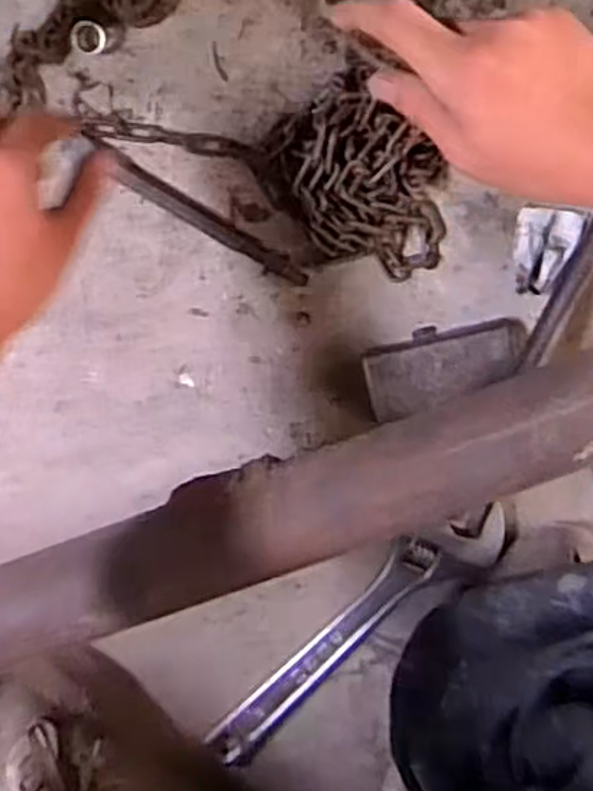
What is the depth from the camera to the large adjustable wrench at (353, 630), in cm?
66.0
